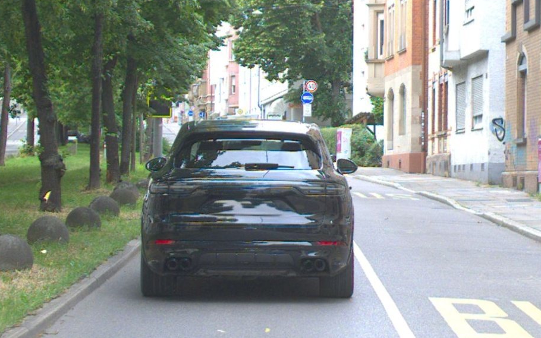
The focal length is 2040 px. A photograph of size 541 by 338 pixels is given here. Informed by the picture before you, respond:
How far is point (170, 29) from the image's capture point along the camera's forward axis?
48896 millimetres

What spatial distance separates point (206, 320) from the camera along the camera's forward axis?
17033 mm

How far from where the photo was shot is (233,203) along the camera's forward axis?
17.5m

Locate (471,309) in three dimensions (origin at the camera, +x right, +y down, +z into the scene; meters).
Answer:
(1.79, 1.25, 18.10)

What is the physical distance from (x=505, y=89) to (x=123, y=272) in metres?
37.6

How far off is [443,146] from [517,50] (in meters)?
20.2

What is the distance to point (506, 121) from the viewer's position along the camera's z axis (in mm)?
57408

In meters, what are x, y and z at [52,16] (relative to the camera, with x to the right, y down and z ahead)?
(-3.53, -2.45, 33.14)

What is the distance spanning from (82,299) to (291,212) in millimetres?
1946

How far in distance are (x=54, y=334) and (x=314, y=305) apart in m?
3.46

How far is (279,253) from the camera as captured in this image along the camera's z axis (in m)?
17.6

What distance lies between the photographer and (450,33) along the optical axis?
241 feet

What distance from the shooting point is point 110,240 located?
25.2 metres

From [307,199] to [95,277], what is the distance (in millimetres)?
2701

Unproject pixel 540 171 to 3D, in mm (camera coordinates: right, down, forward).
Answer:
(6712, 54, 50410)

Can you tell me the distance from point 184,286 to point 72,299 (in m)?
1.25

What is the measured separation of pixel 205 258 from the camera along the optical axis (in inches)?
700

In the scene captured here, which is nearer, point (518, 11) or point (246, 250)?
point (246, 250)

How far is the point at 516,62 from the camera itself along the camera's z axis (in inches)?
2259
